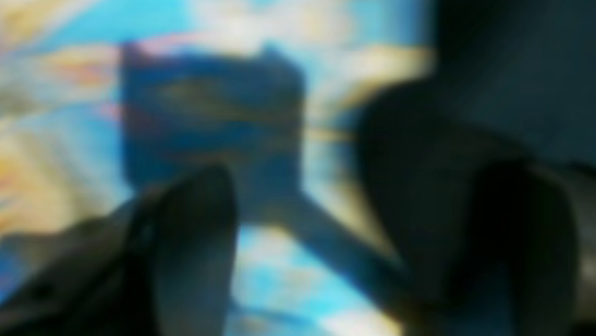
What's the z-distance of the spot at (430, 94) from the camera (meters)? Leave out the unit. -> 0.128
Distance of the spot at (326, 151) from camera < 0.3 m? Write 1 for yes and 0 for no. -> 1
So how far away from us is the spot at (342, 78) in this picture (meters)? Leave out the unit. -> 0.136
